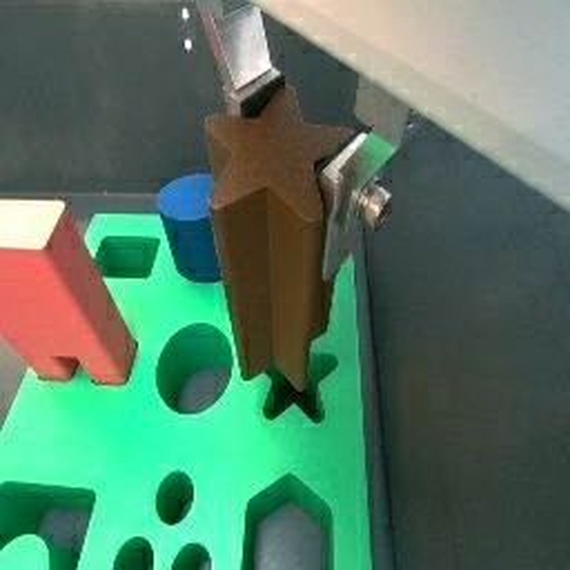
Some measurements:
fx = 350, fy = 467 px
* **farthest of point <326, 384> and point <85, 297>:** Point <326, 384>
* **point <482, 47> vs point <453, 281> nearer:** Point <482, 47>
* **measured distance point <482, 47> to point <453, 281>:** 212 mm
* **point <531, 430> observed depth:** 182 mm
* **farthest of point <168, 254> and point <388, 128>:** Point <168, 254>
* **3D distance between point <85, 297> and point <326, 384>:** 149 mm
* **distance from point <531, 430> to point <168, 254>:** 259 mm
